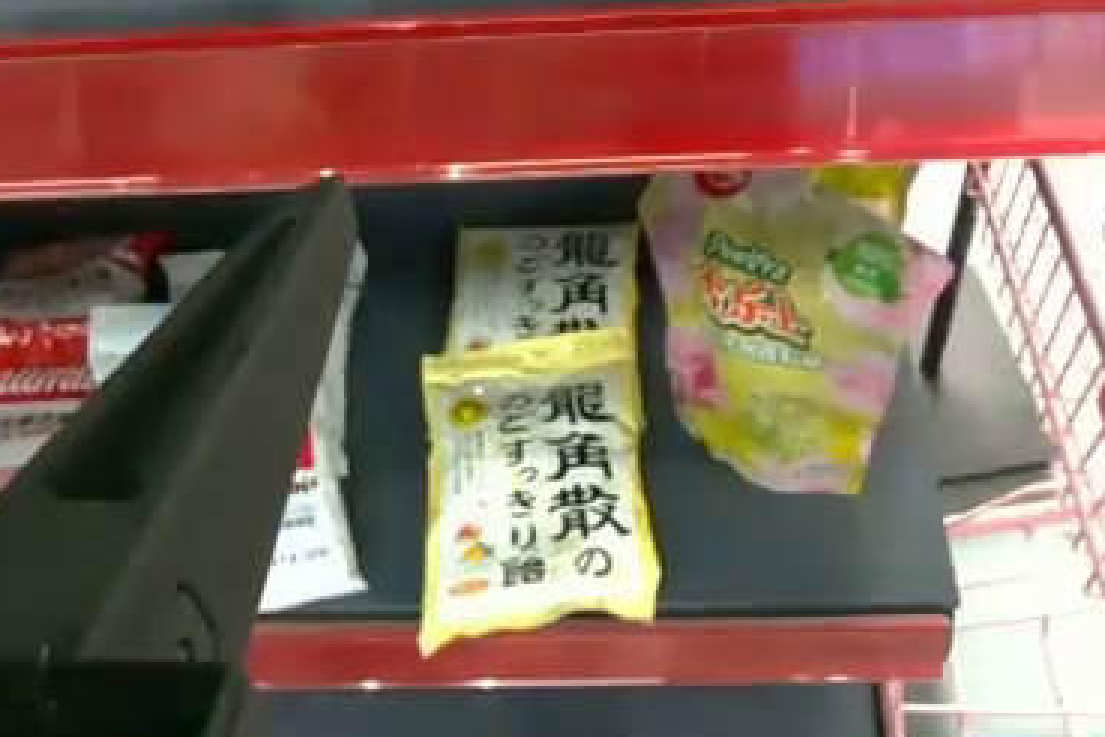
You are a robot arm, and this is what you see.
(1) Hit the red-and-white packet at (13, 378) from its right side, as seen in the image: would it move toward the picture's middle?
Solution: No
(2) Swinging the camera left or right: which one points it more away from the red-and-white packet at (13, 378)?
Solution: Right
